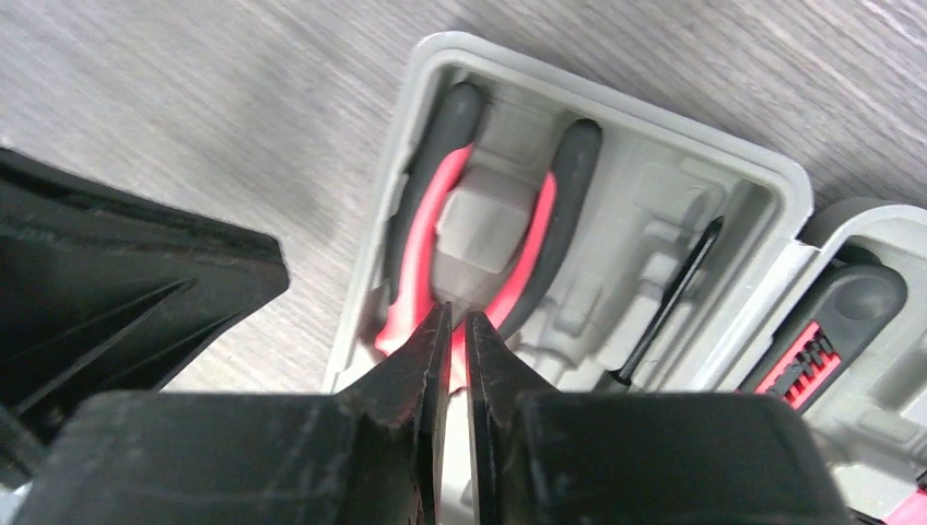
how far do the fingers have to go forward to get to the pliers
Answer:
0.04 meters forward.
